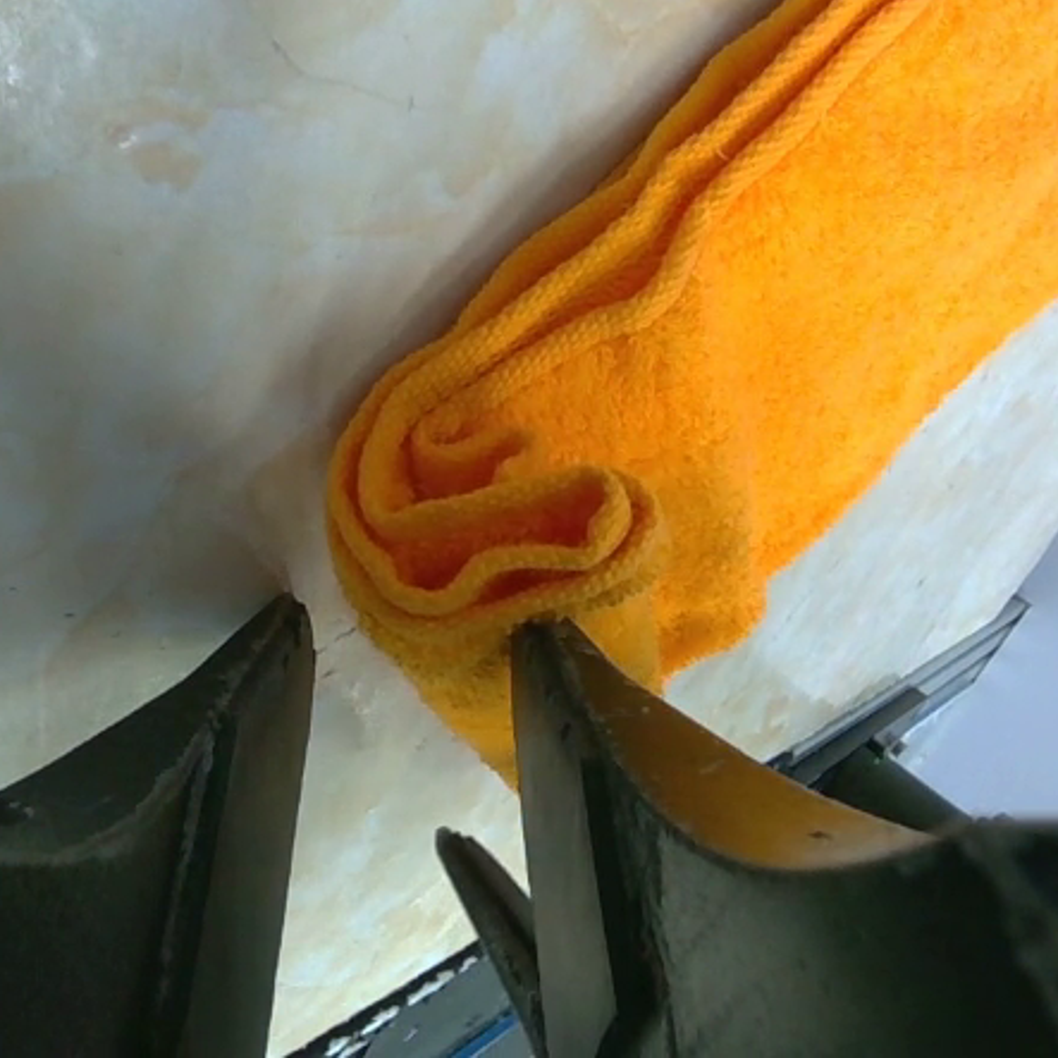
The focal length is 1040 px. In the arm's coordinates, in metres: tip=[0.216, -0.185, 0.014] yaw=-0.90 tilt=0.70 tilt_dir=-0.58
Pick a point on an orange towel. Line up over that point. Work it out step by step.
Orange towel: pixel (930, 139)
Where the gripper would land: (401, 618)
Gap right in the image ≈ 0.112 m
Gap up in the image ≈ 0.046 m
Image right, in the arm's axes = (cos(yaw), sin(yaw)) = (cos(-0.90), sin(-0.90)) = (0.622, -0.783)
Image up, in the arm's axes = (-sin(yaw), cos(yaw)) = (0.783, 0.622)
Move = gap right × image right + gap up × image up = 0.112 × (0.622, -0.783) + 0.046 × (0.783, 0.622) = (0.106, -0.059) m
New position = tip + move = (0.216, -0.185) + (0.106, -0.059) = (0.322, -0.244) m
Length of the move = √(0.106² + (-0.059)²) = 0.121 m
Lined up before the move (within 0.02 m)? 0.121 ≥ 0.02, so no
